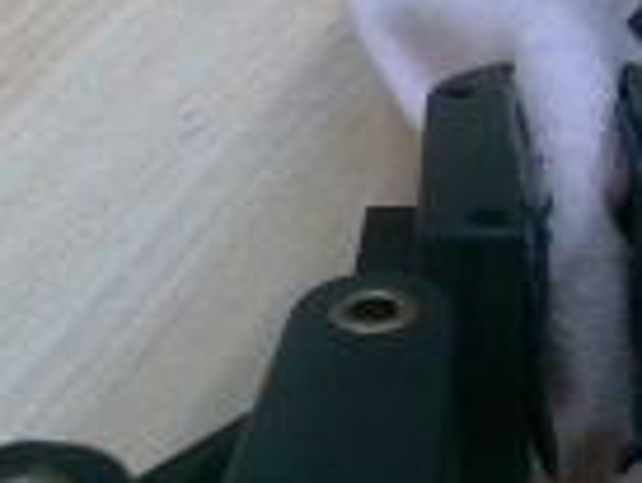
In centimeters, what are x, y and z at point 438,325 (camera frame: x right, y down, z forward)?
(0.8, 0.5, 6.7)

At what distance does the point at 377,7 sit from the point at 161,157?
4.3cm

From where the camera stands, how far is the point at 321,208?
148 millimetres

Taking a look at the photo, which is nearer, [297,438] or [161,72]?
[297,438]

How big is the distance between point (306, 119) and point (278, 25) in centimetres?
1.8

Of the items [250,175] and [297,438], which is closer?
[297,438]

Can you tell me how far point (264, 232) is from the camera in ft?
0.48

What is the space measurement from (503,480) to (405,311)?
0.02 metres

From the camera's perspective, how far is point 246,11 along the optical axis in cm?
16.4

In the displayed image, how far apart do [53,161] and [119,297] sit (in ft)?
0.08

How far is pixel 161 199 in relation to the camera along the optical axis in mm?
149

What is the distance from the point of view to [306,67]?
0.16 meters

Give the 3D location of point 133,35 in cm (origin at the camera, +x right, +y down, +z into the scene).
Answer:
(-2.8, -3.2, 16.2)

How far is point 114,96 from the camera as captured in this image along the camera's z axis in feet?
0.52

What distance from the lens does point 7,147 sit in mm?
154

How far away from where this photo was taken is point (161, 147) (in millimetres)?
153
